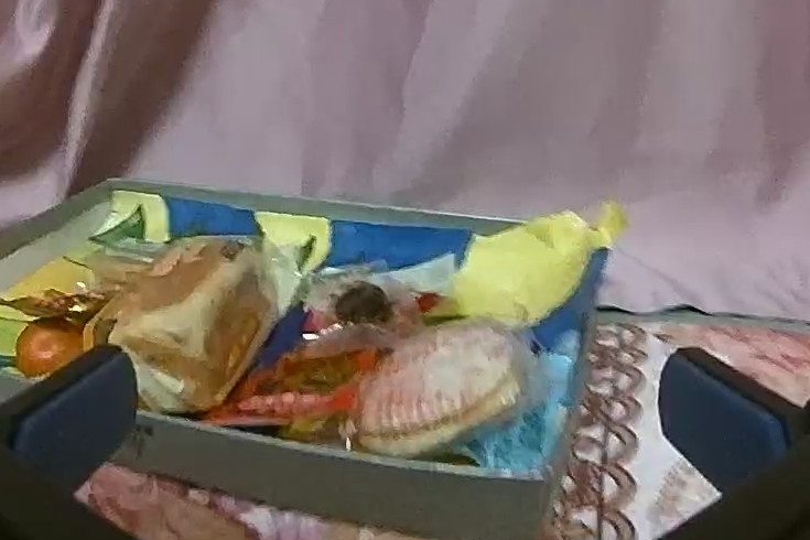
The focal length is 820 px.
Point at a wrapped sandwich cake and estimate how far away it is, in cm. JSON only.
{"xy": [193, 324], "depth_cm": 33.2}
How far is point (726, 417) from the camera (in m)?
0.102
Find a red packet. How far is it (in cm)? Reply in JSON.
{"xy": [308, 381], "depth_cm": 33.3}
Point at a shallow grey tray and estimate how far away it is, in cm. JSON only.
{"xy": [343, 479], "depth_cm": 27.9}
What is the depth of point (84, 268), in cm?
50.5
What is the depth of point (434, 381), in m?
0.307
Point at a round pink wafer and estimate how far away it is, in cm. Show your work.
Location: (442, 391)
Edges: (350, 437), (526, 341)
Span in pixels = √((526 − 350)² + (437 − 341)²) = 200 px
Real span ≈ 7.8 cm
Distance from the camera = focal length × real span / span in pixels = 820 × 7.8 / 200 = 32.0 cm
